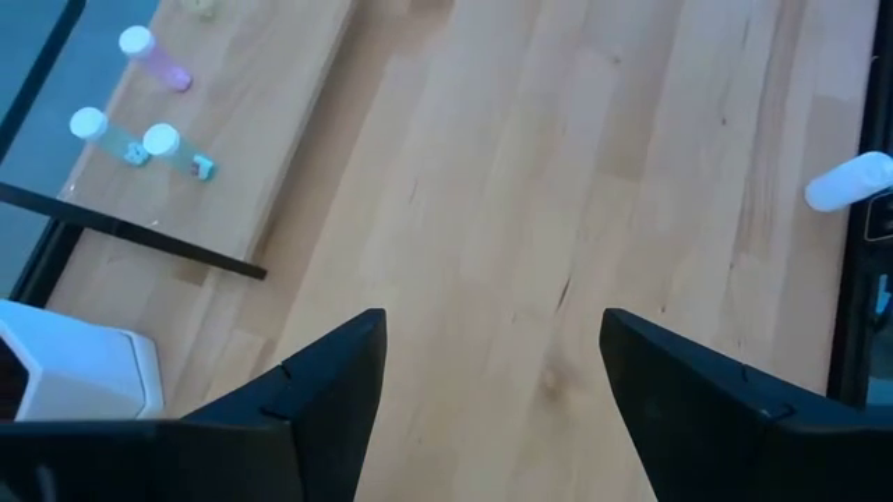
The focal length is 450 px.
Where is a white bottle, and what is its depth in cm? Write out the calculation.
Pixel: (860, 176)
Endpoints: (842, 164), (858, 200)
Size in the image = √((858 - 842)² + (200 - 164)²) = 39 px
True size ≈ 3.2 cm
Depth = focal length × true size / size in the image = 450 × 3.2 / 39 = 36.9 cm
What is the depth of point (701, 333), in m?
0.397
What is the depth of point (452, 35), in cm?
48.3
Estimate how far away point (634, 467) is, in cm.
37.6
